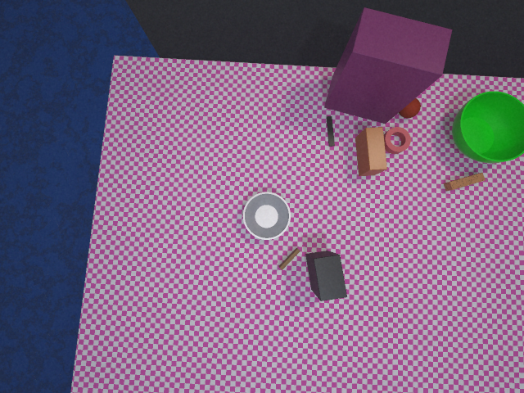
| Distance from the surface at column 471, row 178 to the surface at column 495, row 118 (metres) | 0.150 |
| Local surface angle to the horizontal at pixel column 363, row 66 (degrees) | 90 |
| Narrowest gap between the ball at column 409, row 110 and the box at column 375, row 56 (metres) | 0.013 |
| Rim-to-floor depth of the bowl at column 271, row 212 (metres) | 0.029 |
